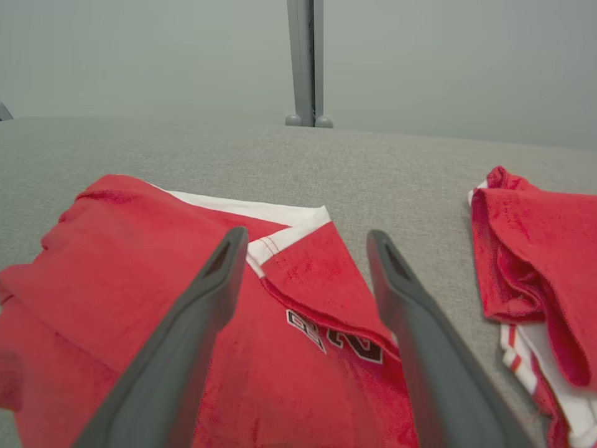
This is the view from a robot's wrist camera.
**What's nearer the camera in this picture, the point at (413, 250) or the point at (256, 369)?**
the point at (256, 369)

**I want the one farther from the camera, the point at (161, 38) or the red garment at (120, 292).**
the point at (161, 38)

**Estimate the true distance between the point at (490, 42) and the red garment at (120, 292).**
24.8 in

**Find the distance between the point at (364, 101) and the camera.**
24.5 in

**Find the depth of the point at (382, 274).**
3.5 in

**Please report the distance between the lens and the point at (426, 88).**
22.4 in

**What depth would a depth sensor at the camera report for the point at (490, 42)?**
19.2 in

